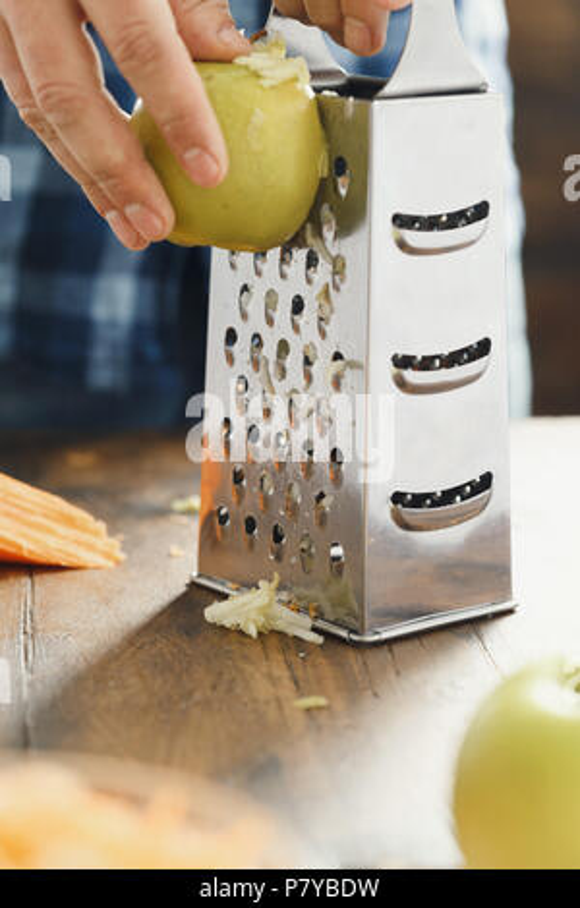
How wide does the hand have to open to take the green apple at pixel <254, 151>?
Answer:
7cm.
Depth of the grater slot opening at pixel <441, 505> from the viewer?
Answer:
77cm.
